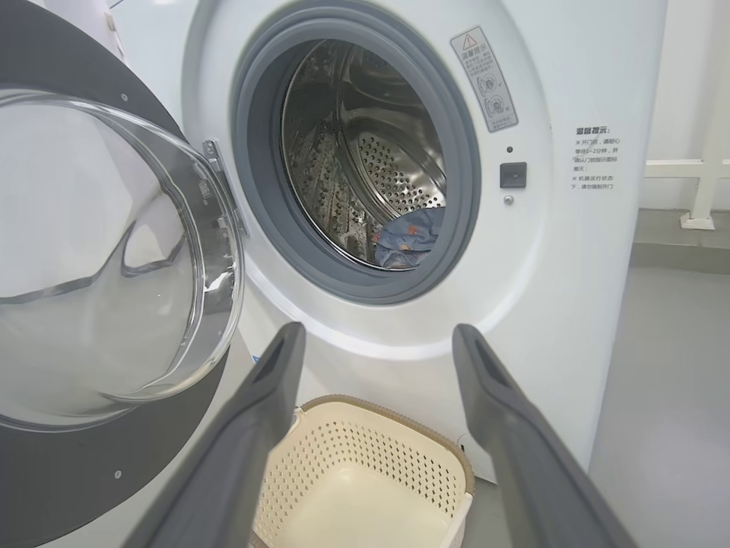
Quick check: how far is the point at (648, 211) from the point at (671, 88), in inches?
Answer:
Straight line: 13.1 inches.
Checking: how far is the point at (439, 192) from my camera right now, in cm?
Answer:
75.9 centimeters from the camera.
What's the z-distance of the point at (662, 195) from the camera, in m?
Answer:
I'd estimate 1.085 meters.
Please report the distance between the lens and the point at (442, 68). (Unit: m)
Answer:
Approximately 0.326 meters.
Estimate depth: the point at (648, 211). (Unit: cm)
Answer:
112.1 centimeters, roughly.
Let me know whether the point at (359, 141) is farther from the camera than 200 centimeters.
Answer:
no
